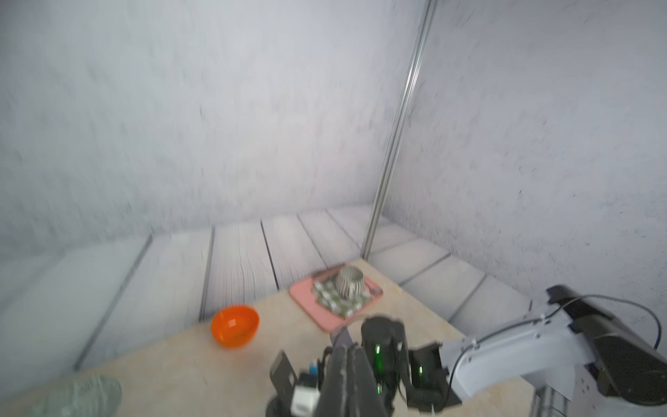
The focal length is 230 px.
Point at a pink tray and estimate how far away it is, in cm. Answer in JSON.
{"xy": [327, 320], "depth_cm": 68.4}
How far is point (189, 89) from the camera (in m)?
0.485
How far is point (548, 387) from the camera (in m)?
0.659
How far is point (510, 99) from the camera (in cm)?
64.0
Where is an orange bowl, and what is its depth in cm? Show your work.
Position in the image: (235, 323)
Opposite edges: (211, 326), (258, 326)
Size in pixels = 258 - 211 = 47 px
True size ~ 11.0 cm
Depth = focal length * true size / size in pixels = 230 * 11.0 / 47 = 53.8 cm
